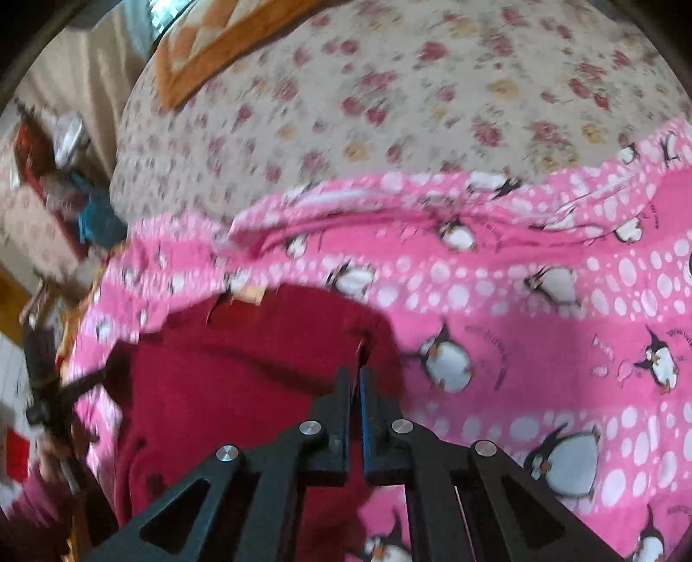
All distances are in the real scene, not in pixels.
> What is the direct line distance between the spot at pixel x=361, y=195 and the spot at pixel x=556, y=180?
Approximately 18.5 cm.
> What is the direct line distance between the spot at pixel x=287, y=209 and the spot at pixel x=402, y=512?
Approximately 29.5 cm.
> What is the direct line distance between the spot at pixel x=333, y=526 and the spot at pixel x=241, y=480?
Approximately 8.6 cm.
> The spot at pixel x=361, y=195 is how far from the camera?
Approximately 22.8 cm.
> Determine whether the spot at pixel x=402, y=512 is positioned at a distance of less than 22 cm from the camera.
Yep.
